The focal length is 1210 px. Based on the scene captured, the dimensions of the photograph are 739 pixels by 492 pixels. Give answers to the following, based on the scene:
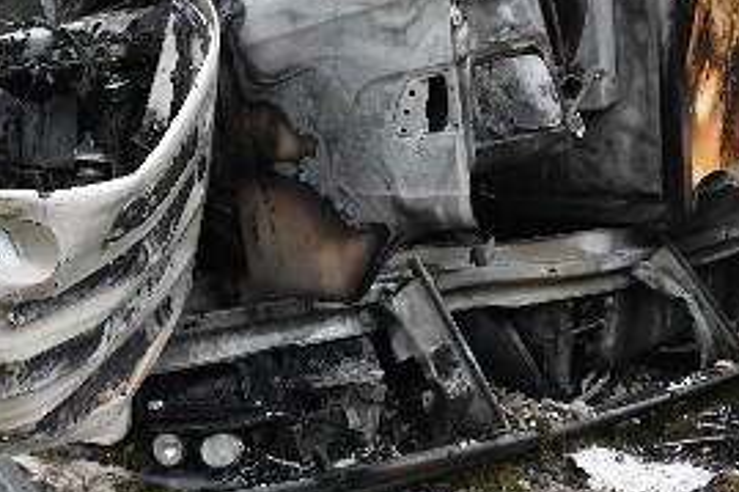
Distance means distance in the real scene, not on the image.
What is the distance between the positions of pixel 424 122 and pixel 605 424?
133 cm

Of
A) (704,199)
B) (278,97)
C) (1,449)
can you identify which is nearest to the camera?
(1,449)

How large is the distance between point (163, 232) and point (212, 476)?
34.2 inches

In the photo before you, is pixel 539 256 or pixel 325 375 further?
pixel 539 256

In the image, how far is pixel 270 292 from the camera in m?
3.58

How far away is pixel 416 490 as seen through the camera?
3.63 metres

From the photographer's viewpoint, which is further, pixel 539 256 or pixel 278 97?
pixel 539 256

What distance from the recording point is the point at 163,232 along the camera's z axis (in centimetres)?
285

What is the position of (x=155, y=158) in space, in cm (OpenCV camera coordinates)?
(-48, -20, 270)

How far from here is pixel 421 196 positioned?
345cm

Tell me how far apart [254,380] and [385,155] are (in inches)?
28.8

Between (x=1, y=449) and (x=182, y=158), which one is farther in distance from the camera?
(x=182, y=158)

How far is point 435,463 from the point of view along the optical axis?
140 inches

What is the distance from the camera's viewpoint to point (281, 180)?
345cm

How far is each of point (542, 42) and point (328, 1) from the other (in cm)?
89

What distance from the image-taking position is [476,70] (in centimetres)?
386

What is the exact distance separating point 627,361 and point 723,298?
1021 millimetres

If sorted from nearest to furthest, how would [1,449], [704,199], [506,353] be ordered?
[1,449]
[506,353]
[704,199]

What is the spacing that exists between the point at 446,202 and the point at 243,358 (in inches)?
28.3

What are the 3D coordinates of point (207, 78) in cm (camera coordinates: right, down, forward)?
(-40, -42, 297)

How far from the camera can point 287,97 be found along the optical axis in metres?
3.39

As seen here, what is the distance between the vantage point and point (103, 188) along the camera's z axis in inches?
98.1

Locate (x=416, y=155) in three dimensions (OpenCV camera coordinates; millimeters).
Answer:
(126, -254, 3431)
